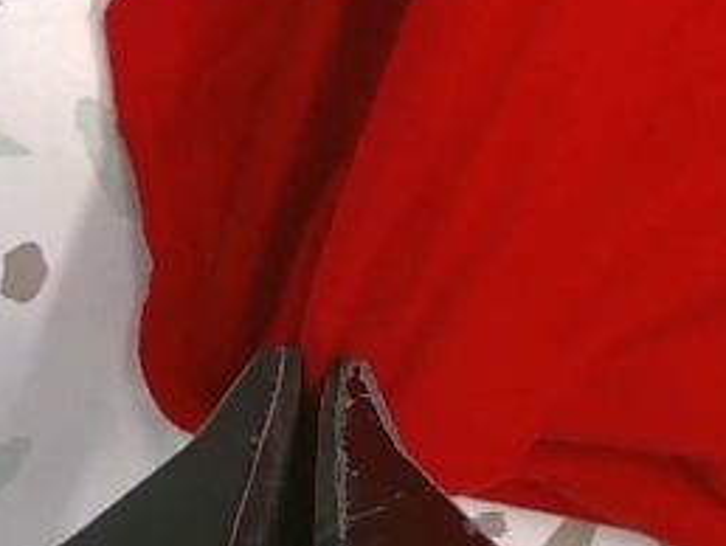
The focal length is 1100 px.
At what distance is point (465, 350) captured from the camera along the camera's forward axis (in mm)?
194

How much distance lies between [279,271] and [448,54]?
0.156ft

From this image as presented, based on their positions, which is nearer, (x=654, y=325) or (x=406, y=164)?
(x=406, y=164)

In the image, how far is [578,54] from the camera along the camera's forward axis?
0.657 feet

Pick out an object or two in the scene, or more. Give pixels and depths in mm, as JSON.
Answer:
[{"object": "red cloth", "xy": [721, 21], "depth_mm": 223}]

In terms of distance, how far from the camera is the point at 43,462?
194 millimetres

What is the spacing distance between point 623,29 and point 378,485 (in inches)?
5.35

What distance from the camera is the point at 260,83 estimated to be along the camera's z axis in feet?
0.632

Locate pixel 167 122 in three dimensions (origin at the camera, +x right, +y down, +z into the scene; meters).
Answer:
(-0.034, -0.026, 0.189)

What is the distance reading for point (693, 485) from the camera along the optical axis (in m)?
0.234

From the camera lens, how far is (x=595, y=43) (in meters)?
0.203

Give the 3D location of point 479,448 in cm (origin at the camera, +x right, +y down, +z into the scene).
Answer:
(2.1, 3.1, 19.9)

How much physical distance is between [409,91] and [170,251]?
5.2 centimetres

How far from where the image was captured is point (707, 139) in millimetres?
222

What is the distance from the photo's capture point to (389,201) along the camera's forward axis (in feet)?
0.558

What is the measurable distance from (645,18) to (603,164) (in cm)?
3.0

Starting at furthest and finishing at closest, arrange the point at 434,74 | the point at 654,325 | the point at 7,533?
the point at 654,325, the point at 7,533, the point at 434,74
